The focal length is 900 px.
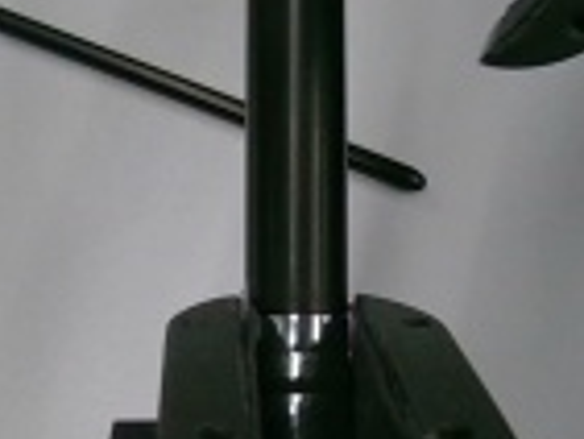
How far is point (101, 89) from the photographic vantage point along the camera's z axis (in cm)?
22.6

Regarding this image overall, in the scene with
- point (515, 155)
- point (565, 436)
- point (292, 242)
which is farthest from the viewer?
point (515, 155)

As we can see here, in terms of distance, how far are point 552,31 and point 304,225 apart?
3.9 centimetres

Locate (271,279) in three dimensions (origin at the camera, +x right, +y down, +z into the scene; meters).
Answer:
(-0.002, 0.006, 0.090)

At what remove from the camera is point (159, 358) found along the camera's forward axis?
7.95 inches

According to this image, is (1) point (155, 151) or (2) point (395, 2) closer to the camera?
(1) point (155, 151)

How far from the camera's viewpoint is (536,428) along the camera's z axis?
0.205 m

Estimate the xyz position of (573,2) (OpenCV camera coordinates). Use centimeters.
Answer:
(3.0, -2.3, 10.5)

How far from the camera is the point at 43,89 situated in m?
0.224

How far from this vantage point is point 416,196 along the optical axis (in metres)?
0.223

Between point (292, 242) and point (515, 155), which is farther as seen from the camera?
point (515, 155)

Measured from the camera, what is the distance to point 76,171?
0.712 feet

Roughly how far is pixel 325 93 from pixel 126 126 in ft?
0.449

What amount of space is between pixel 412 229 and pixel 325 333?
0.438 feet

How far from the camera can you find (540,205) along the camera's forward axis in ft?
0.740

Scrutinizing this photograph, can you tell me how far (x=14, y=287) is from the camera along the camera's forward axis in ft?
0.673

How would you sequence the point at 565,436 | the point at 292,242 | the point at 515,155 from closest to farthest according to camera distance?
the point at 292,242 < the point at 565,436 < the point at 515,155

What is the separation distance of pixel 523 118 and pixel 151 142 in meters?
0.093

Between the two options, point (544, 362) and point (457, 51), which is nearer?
point (544, 362)

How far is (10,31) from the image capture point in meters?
0.227

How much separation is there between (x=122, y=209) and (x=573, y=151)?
11.2cm

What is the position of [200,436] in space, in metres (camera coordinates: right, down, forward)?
(-0.007, 0.018, 0.071)

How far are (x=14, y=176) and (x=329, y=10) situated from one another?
0.456ft
